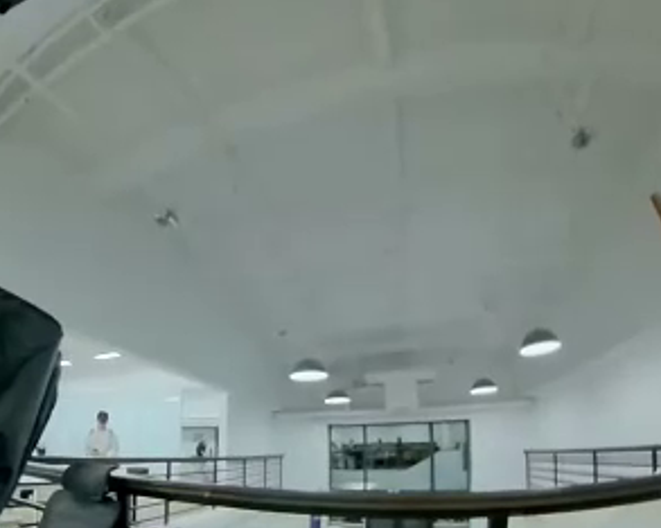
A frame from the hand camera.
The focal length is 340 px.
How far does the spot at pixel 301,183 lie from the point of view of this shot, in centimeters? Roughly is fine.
344 centimeters
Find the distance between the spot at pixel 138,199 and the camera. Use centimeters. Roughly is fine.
313 centimeters
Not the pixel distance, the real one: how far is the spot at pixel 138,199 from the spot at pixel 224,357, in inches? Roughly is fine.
107 inches
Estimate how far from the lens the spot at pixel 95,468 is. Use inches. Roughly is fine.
36 inches
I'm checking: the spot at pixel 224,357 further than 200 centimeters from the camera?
yes
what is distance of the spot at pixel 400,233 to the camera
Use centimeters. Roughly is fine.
415 centimeters
